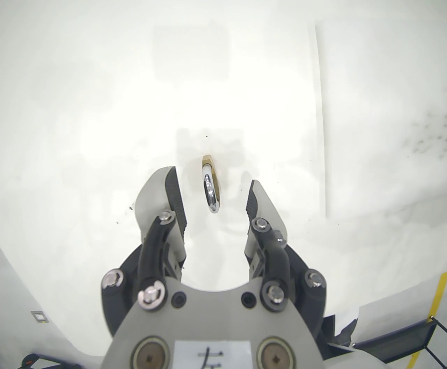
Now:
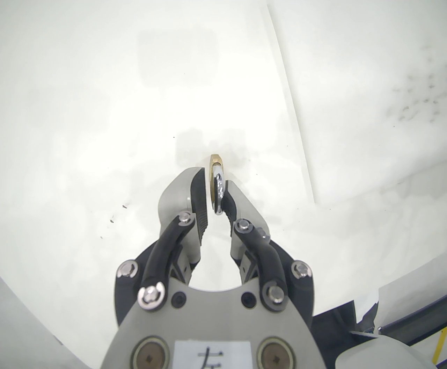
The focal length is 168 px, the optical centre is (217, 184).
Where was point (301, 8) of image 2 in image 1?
[346, 31]
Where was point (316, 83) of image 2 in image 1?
[348, 104]
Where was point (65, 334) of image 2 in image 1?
[53, 315]
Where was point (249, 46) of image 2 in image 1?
[293, 58]
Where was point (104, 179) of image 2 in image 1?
[125, 164]
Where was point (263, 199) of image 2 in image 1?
[278, 206]
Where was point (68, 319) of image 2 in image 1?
[60, 301]
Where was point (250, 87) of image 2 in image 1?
[286, 97]
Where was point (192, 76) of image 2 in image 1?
[233, 77]
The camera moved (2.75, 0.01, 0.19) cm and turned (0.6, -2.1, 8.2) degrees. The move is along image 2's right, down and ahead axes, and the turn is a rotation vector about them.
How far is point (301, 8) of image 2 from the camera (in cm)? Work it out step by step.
Same point in image 1: (346, 31)
Lens distortion: too large to triangulate
Estimated depth: about 13.0 cm
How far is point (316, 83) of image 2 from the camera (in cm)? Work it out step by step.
Same point in image 1: (348, 104)
Lens distortion: too large to triangulate
Estimated depth: about 14.7 cm
